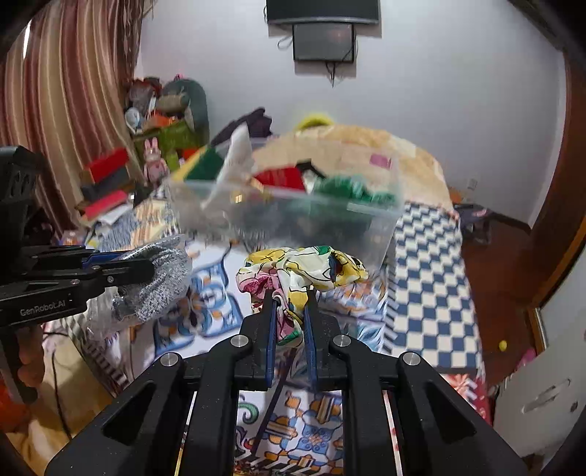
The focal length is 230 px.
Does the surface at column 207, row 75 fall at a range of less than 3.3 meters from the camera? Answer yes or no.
yes
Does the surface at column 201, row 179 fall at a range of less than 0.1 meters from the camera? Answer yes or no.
no
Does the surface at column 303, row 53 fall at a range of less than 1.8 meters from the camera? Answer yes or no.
yes
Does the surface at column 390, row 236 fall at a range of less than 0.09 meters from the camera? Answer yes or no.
no
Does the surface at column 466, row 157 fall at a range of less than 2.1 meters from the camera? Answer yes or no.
yes
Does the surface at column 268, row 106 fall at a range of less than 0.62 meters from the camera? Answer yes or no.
no
